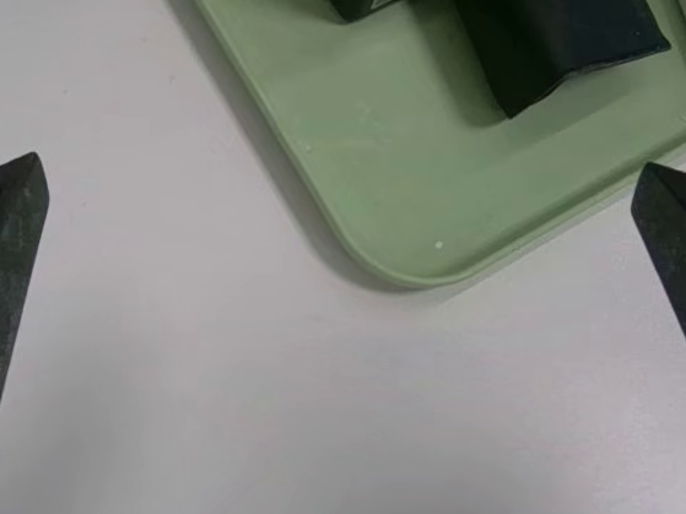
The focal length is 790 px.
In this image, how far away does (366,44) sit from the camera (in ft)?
1.033

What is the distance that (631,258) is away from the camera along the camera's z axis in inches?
12.43

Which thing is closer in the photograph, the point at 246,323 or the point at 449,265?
the point at 246,323

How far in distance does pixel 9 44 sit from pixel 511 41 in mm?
188

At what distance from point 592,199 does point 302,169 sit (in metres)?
0.110

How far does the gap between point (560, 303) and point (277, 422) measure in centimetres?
11.5

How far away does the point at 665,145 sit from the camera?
13.03 inches

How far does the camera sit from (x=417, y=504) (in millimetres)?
272

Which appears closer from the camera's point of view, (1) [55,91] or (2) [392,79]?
(1) [55,91]

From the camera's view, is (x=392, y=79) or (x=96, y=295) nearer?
(x=96, y=295)

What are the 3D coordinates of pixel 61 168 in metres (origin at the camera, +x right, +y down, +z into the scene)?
(-0.102, -0.032, 0.277)

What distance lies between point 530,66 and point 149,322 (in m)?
0.164

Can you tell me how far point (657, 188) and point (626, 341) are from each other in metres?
0.198

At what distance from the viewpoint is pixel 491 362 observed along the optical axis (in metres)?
0.292

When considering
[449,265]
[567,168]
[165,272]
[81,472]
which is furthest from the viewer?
[567,168]

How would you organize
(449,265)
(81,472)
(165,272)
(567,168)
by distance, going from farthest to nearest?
(567,168)
(449,265)
(165,272)
(81,472)

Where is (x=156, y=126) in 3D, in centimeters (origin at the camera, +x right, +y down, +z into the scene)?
(-7.0, -4.9, 28.9)

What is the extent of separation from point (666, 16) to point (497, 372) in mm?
179

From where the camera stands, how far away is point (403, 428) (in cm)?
27.8

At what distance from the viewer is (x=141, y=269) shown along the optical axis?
27.3 cm

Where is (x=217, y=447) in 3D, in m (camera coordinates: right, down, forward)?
(-0.042, 0.063, 0.263)

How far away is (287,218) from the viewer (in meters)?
0.290

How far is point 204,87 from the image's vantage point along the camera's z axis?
297 mm
